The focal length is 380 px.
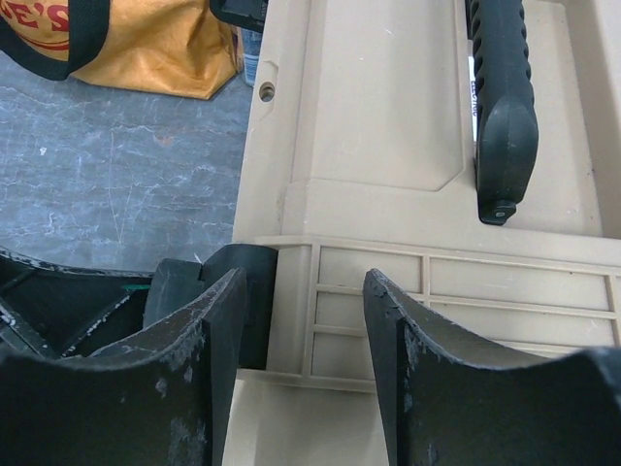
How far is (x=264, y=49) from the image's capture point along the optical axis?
0.768ft

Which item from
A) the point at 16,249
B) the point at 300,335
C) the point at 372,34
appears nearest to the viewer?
the point at 300,335

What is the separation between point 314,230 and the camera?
16.1 cm

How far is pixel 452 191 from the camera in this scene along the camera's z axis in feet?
0.564

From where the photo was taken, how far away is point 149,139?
0.412 m

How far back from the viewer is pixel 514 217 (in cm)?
19.3

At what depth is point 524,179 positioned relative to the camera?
157 millimetres

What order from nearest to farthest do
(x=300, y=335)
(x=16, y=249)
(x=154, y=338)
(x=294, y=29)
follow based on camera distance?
(x=154, y=338) → (x=300, y=335) → (x=294, y=29) → (x=16, y=249)

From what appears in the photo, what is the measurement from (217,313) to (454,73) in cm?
17.0

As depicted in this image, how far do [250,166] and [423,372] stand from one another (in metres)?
0.155

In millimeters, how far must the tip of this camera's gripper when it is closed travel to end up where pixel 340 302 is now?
18

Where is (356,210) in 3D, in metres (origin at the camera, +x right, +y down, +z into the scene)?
(0.021, -0.010, 0.165)

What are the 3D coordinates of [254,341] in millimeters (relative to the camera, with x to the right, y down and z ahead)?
(-22, 44, 155)

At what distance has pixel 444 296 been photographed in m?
0.156

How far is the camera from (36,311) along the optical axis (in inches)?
6.78

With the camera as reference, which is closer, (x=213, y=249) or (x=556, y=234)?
(x=556, y=234)

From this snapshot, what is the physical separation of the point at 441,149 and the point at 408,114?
2.4 cm

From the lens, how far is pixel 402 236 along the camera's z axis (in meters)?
0.163

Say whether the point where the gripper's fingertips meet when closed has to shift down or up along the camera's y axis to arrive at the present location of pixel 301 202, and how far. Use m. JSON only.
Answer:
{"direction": "up", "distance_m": 0.032}

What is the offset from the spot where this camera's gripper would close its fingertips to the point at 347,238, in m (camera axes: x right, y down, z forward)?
(0.018, -0.016, 0.011)

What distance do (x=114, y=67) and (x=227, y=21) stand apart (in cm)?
17.2

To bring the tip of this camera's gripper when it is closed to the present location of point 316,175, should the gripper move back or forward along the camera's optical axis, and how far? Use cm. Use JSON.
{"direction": "forward", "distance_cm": 2.2}

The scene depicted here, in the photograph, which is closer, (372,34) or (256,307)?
(256,307)

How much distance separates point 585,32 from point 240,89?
1.080ft

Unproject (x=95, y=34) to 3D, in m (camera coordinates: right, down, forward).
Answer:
(-0.197, -0.185, 0.348)

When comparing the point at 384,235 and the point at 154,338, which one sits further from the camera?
the point at 384,235

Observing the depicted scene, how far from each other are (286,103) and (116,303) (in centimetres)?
14.2
